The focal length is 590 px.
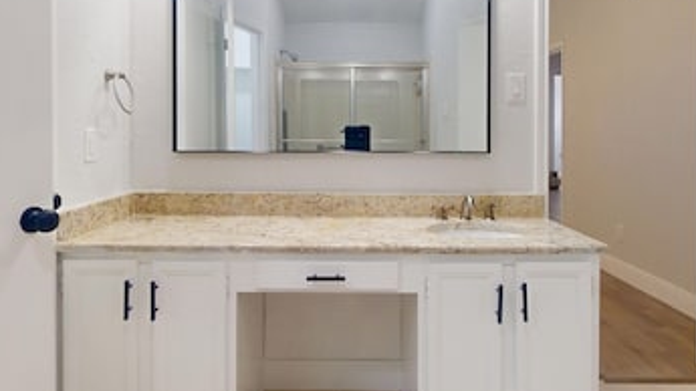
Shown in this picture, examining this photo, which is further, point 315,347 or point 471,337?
point 315,347

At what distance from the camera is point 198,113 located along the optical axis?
2630mm

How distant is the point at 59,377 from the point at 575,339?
1.76 meters

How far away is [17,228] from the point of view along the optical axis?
3.61ft

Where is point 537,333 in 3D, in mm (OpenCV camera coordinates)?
(640, 458, 2053)

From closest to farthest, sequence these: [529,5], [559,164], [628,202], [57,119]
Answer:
[57,119], [529,5], [628,202], [559,164]

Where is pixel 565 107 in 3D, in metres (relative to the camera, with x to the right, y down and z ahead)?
(2.11, -0.86, 5.67)

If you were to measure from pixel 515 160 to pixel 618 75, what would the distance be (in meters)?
2.57

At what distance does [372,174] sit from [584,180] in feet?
11.0

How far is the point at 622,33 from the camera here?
14.8ft

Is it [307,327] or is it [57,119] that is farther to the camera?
[307,327]

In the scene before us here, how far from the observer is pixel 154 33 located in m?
2.59

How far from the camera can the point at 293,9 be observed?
2.59m

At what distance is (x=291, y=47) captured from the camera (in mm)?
2629

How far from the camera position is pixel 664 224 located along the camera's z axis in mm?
4124

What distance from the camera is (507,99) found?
2.60 metres

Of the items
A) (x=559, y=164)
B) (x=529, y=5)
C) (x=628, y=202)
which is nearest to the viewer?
(x=529, y=5)

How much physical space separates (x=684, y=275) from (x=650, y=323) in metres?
0.47

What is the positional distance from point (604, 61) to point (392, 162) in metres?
3.09

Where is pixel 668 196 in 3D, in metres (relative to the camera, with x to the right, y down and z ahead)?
(2.18, 0.00, 4.04)

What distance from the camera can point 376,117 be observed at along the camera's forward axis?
8.71 feet

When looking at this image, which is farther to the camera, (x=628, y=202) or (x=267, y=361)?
(x=628, y=202)

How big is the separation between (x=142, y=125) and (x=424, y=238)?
4.49 feet
